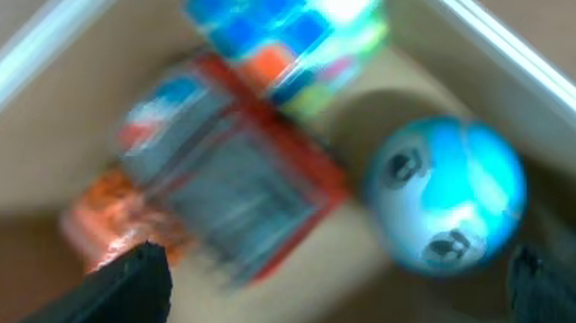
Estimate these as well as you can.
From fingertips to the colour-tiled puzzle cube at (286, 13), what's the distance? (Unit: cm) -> Approximately 10.7 centimeters.
